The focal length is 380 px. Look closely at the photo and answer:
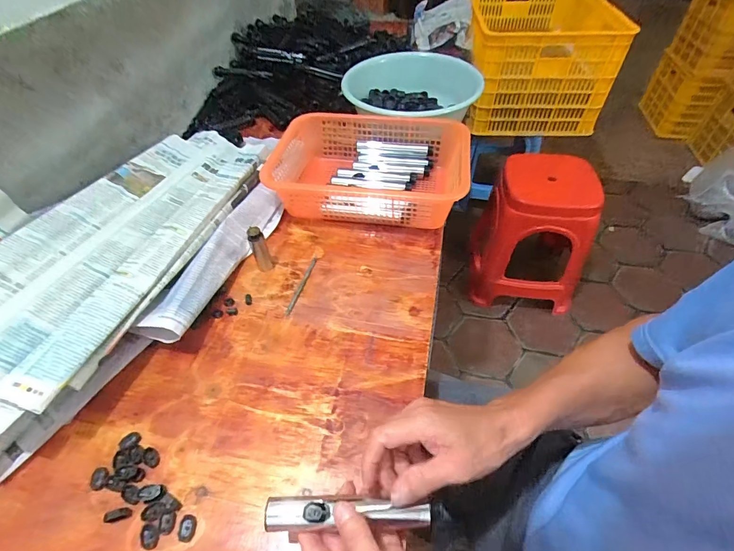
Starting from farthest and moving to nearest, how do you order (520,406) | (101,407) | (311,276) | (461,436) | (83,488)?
(311,276), (101,407), (83,488), (520,406), (461,436)

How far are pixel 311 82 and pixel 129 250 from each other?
56.3 centimetres

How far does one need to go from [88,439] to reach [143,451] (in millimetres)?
70

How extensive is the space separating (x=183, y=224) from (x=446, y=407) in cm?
44.5

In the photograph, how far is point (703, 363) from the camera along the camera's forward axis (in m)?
0.24

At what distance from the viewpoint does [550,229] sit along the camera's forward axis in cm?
106.2

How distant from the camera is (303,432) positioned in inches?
16.92

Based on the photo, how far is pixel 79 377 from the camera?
0.41 metres

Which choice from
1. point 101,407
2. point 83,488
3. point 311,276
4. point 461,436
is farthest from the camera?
point 311,276

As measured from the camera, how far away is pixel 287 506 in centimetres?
32.8

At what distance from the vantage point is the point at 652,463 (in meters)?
0.25

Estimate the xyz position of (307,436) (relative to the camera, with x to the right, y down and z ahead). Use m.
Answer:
(-0.068, 0.182, 0.426)

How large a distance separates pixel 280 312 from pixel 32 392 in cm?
27.5

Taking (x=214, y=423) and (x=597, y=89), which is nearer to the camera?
(x=214, y=423)

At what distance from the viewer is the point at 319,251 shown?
618mm

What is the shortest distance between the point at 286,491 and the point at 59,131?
2.048ft

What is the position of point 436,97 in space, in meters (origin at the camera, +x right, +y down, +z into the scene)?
(0.169, -0.434, 0.921)

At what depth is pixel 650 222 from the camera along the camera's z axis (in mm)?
1468

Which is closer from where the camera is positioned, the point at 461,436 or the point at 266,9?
the point at 461,436

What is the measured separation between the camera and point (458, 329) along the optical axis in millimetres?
1245

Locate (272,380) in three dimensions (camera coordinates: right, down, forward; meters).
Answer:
(-0.118, 0.132, 0.473)

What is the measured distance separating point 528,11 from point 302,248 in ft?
4.32

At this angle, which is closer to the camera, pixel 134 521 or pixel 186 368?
pixel 134 521
